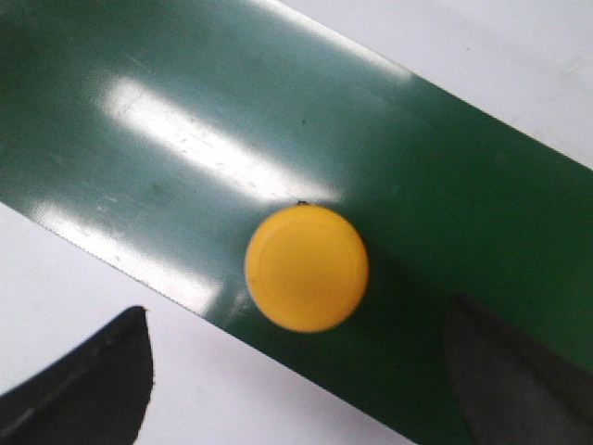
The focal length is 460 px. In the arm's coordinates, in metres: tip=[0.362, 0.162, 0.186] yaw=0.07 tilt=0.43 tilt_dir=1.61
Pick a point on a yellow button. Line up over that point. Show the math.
Yellow button: at (306, 260)
Going straight down, the gripper lands at: (303, 316)
Error right in the picture ≈ 0.001 m
Error up in the picture ≈ 0.019 m
Picture right, in the arm's axes = (cos(yaw), sin(yaw)) = (cos(0.07), sin(0.07)) = (0.998, 0.070)
Picture up, in the arm's axes = (-sin(yaw), cos(yaw)) = (-0.070, 0.998)
Move = error right × picture right + error up × picture up = 0.001 × (0.998, 0.070) + 0.019 × (-0.070, 0.998) = (0.000, 0.019) m
Goal = tip + move = (0.362, 0.162) + (0.000, 0.019) = (0.362, 0.181) m
Length of the move = √(0.000² + 0.019²) = 0.019 m
Lined up to begin with (within 0.02 m)? 0.019 < 0.02, so yes
